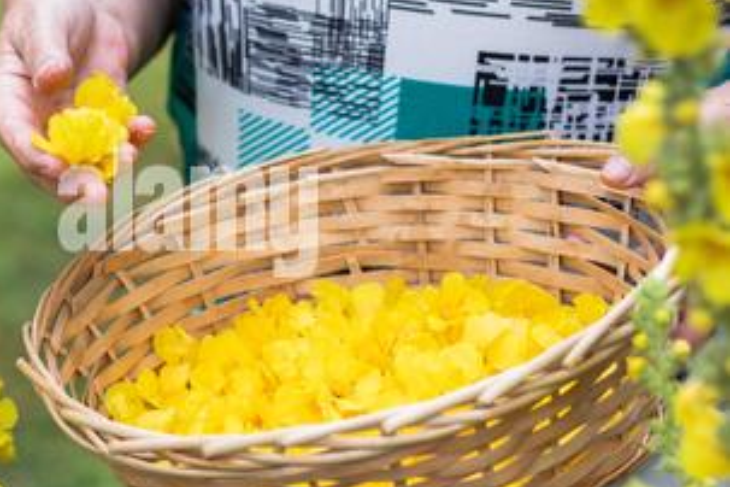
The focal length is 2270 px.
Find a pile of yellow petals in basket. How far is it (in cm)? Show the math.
Pixel: (345, 355)
Endpoints: (104, 403), (601, 302)
Size in the image = √((601 − 104)² + (403 − 302)²) = 507 px
Physical size ≈ 32.7 cm
Distance from the camera = focal length × physical size / size in the image = 2270 × 32.7 / 507 = 146.4 cm
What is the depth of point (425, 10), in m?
1.528
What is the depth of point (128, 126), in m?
1.503
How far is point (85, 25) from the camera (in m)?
1.636
